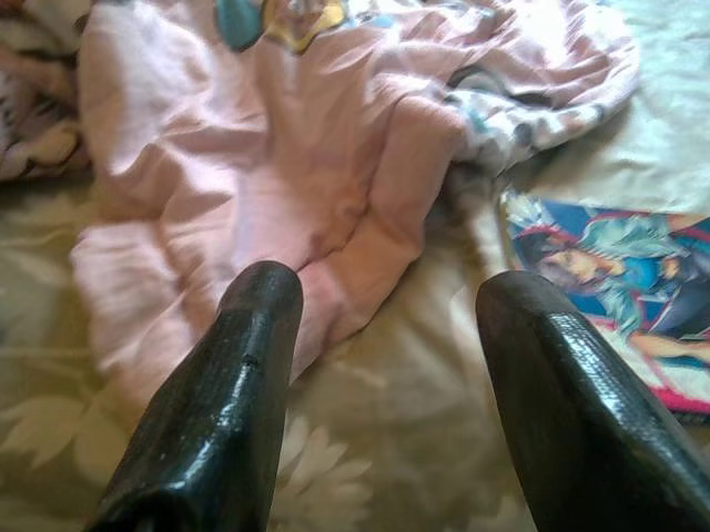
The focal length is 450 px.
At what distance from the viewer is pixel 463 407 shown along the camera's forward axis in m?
0.23

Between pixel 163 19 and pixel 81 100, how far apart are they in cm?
9.5

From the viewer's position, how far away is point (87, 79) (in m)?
0.25

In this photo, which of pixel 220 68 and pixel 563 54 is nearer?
pixel 220 68

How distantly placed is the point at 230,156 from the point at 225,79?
71 millimetres

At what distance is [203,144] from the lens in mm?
273

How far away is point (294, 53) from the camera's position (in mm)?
313

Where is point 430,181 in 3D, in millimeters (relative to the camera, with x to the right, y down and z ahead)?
(43, -47, 252)

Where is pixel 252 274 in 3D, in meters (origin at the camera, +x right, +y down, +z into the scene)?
(-0.023, 0.002, 0.098)

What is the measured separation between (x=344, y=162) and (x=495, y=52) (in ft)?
0.70

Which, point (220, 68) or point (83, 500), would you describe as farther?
point (220, 68)

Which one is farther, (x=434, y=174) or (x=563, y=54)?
(x=563, y=54)

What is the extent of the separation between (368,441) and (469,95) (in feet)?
0.91

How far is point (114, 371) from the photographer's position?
202 mm

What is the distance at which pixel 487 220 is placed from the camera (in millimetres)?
287

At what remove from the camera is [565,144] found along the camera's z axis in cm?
37.5

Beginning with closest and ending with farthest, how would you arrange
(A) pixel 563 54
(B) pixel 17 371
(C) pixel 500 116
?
(B) pixel 17 371 → (C) pixel 500 116 → (A) pixel 563 54

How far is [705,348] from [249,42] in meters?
0.36

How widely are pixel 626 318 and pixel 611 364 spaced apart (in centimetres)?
23.2

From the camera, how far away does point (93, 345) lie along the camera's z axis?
0.674 ft

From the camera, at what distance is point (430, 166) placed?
0.816 feet

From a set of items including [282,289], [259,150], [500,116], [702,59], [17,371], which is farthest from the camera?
[702,59]

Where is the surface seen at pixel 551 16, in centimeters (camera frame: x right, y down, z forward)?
(24.2, -30.6, 54.2)
